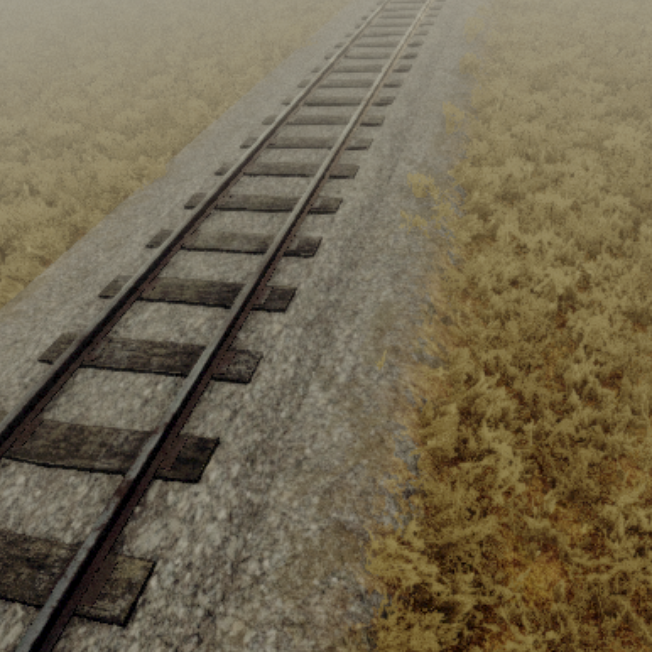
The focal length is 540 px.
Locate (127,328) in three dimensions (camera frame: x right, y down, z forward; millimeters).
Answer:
(-2284, -27, 6794)

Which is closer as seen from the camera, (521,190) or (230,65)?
(521,190)

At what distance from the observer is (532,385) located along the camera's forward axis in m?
5.35

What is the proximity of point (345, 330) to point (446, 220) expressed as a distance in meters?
2.70

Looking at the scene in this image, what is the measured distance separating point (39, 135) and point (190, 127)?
3.32 metres

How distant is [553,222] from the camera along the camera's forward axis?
24.4 feet

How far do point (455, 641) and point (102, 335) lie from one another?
187 inches

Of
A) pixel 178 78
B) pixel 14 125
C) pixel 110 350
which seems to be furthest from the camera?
pixel 178 78

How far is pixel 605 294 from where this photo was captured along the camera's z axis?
6412 mm

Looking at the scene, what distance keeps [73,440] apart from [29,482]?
17.7 inches

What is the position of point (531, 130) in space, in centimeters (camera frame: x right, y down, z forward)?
(391, -370, 946)

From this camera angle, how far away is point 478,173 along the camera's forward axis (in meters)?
8.49

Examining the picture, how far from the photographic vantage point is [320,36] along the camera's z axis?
16.2 m

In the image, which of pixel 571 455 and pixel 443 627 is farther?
pixel 571 455

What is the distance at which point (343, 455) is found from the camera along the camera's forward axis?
206 inches

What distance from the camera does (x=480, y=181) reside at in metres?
8.48

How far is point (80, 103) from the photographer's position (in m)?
13.8

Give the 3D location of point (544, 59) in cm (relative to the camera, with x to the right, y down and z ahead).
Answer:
(544, -661, 1209)

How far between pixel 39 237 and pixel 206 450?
18.6 ft

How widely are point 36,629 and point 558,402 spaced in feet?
15.9

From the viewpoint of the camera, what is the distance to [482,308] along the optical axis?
667cm

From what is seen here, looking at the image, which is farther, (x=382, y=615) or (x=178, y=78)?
(x=178, y=78)

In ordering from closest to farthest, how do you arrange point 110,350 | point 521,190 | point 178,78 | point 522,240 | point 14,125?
1. point 110,350
2. point 522,240
3. point 521,190
4. point 14,125
5. point 178,78
